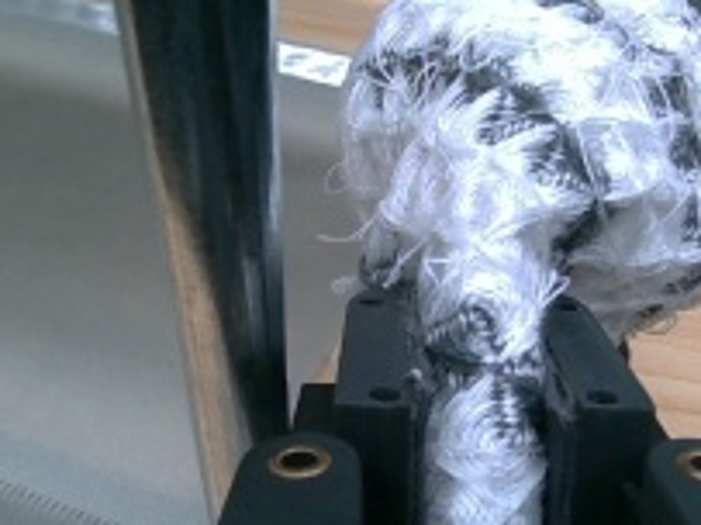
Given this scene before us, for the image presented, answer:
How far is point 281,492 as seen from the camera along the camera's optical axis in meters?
0.066

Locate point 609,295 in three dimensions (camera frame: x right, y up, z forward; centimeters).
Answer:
(3.9, -0.5, 11.2)

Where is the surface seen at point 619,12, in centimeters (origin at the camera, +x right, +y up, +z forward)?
(4.1, 3.8, 11.5)

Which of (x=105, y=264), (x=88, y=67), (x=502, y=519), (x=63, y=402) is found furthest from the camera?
(x=88, y=67)

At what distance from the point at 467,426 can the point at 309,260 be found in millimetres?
170

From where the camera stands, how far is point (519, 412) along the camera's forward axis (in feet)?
0.275

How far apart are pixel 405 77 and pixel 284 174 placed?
0.184 metres

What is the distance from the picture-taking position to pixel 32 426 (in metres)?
0.195

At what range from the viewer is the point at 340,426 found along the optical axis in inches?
3.03

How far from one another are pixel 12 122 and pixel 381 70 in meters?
0.242

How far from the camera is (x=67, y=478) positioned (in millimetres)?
183

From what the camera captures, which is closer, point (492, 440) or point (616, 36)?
point (492, 440)

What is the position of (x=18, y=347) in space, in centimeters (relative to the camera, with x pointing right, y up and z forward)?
(-9.3, -2.4, 21.6)

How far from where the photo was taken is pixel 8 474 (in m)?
0.183

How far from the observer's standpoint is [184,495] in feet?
0.594

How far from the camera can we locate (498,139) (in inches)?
3.82

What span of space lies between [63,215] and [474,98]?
0.657 feet

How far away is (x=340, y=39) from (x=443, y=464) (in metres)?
0.338

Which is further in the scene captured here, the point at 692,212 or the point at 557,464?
the point at 692,212

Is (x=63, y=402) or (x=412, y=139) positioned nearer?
(x=412, y=139)

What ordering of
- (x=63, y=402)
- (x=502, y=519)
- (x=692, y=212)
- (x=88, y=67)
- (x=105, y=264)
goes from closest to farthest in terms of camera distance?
(x=502, y=519) → (x=692, y=212) → (x=63, y=402) → (x=105, y=264) → (x=88, y=67)

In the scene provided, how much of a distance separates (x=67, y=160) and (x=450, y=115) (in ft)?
0.746

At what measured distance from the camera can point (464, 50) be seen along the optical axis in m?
0.106
